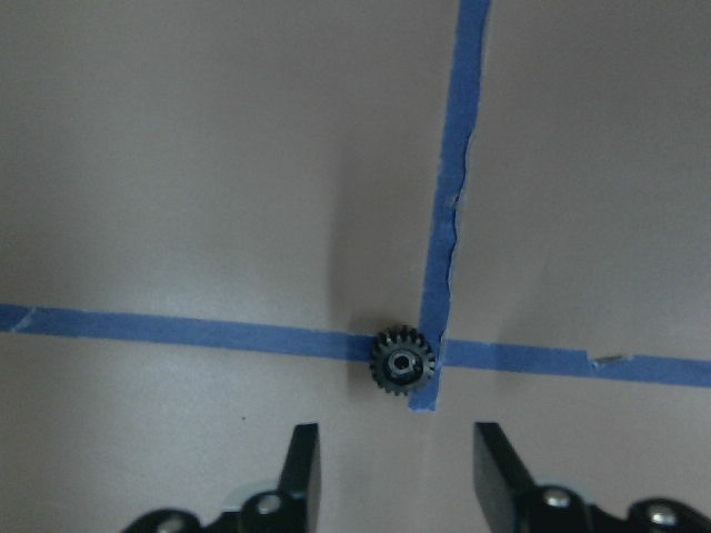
[request] Is it an upward or downward move in the gripper's image to point at the small black bearing gear? Return JSON.
[reply] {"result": "up"}
[request] Exercise: find the lateral displacement from the fingertips to the small black bearing gear. Report lengths in centimeters. Return JSON. Use signs: + is right.
[reply] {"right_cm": 0.4}
[request] How far to go forward till I'm level with the small black bearing gear? Report lengths in centimeters. Return JSON.
[reply] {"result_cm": 1.7}
